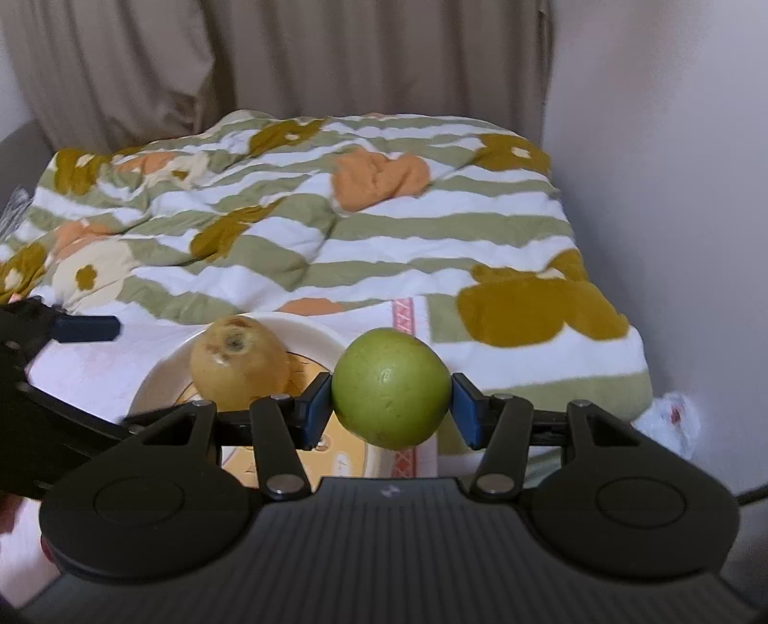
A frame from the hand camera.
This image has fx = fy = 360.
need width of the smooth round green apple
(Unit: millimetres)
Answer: 44
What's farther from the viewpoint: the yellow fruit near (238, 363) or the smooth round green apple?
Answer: yellow fruit
